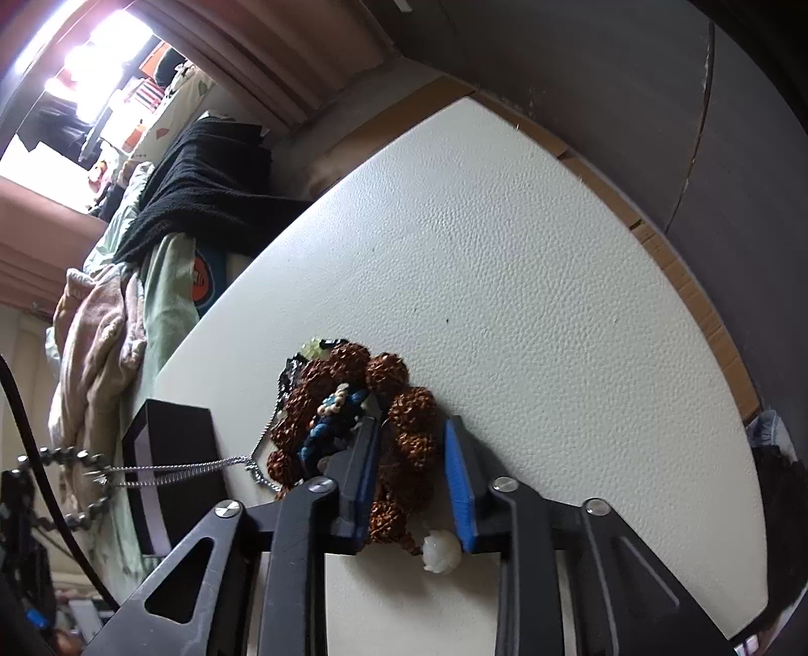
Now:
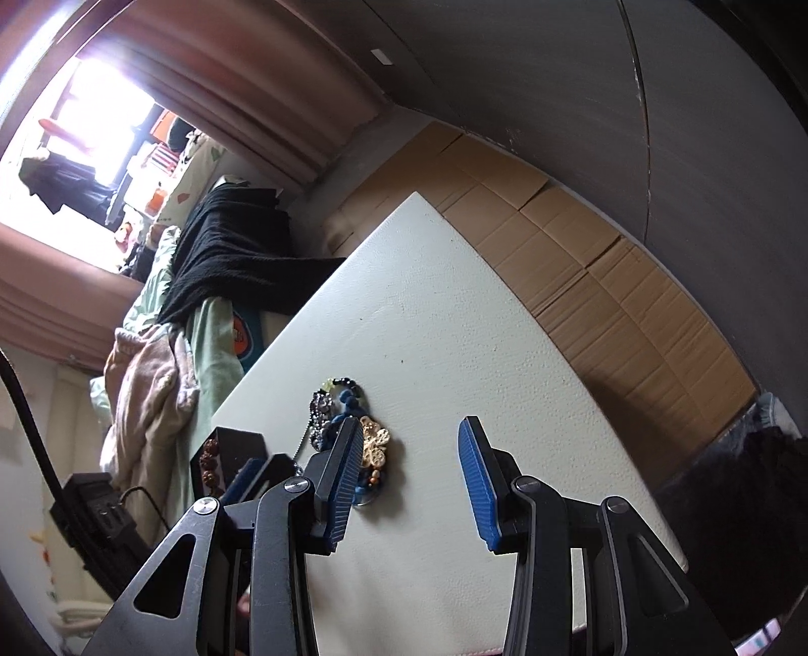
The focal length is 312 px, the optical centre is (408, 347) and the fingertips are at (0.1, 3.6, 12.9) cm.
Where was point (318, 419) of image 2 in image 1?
[291, 398]
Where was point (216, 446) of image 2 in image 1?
[146, 423]
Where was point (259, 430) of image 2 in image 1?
[206, 404]
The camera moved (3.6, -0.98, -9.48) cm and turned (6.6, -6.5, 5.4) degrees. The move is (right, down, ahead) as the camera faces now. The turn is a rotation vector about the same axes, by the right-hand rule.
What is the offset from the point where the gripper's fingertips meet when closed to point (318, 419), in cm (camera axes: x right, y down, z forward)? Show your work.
Same point in image 1: (291, 398)
Lens distortion: small
Corrected for the turn = (291, 398) rotated by (-6.6, 6.5, -5.4) degrees = (334, 442)
Parallax in y = 442 − 419 = 23 px
Pixels from centre = 442 − 347 = 95 px
Depth = (focal length × move down − pixels from centre × move ahead) / parallax = (312 × (-0.98) − 95 × (-9.48)) / 23 = (-305.76 − (-900.6)) / 23 = 594.84 / 23 = 25.9 cm
Right of the camera ≈ -7.9 cm
Down from the camera ≈ 6.3 cm
Offset = (right, down, depth) − fingertips = (-7.9, 6.3, 25.9) − (0.1, 3.6, 12.9) = (-8.0, 2.7, 13.0) cm
Between the fingers? no
